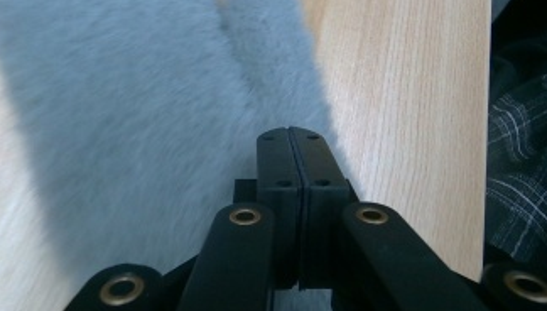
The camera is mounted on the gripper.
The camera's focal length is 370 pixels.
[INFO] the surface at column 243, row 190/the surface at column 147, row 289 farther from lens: the surface at column 243, row 190
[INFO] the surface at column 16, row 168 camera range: 12.2 cm
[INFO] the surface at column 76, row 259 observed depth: 11.7 cm
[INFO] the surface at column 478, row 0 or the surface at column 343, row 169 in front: the surface at column 343, row 169
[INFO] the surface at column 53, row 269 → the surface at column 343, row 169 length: 10.7 cm
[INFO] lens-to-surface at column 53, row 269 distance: 11.4 cm
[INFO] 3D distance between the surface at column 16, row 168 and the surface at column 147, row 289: 9.3 cm
